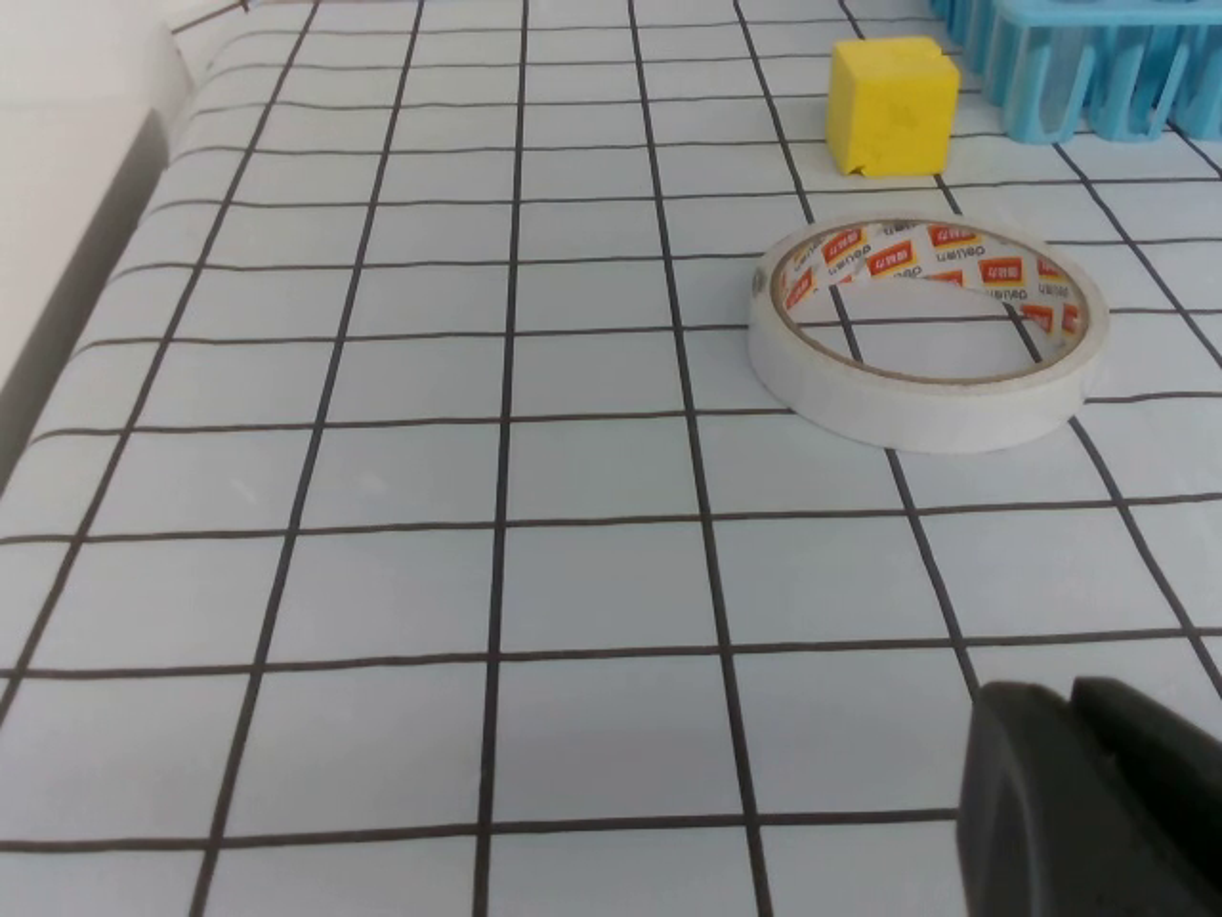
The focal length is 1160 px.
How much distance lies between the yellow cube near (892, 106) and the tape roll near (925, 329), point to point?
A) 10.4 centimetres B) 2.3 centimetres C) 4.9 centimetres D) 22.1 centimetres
A

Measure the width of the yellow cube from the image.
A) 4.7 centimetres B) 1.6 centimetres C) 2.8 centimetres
A

